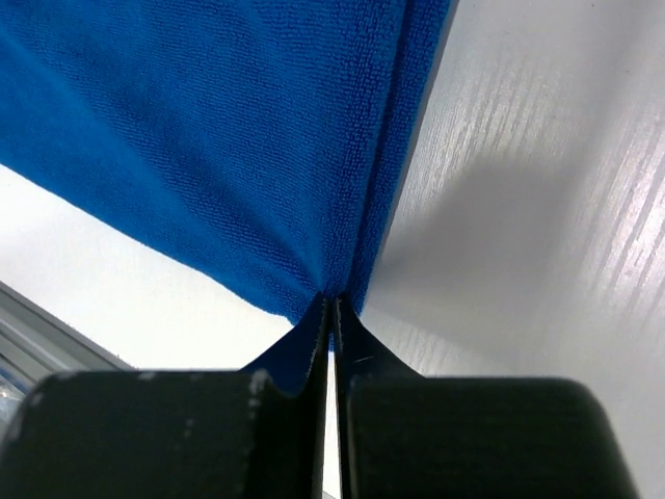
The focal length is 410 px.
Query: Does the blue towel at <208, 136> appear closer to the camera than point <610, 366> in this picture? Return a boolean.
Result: false
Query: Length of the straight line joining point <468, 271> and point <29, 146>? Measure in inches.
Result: 9.3
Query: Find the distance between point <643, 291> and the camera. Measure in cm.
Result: 11.2
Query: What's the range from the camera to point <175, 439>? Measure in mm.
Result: 32
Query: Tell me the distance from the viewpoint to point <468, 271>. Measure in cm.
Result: 13.4
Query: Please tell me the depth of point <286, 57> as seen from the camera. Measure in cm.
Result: 13.6
